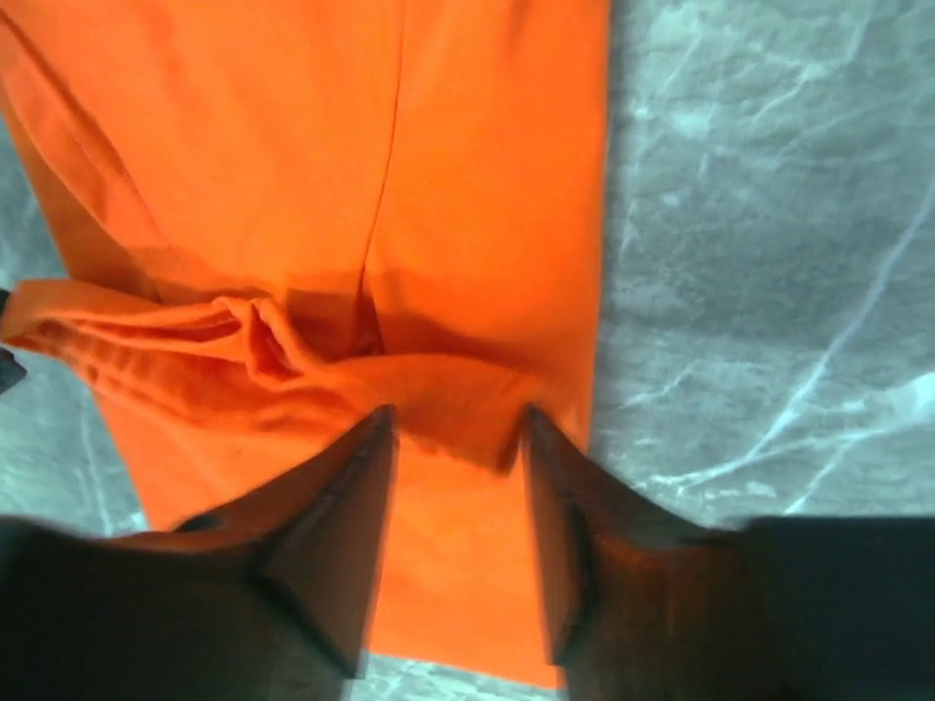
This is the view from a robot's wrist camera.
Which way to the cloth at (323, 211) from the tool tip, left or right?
left

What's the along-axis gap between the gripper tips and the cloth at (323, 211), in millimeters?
roughly 59 millimeters

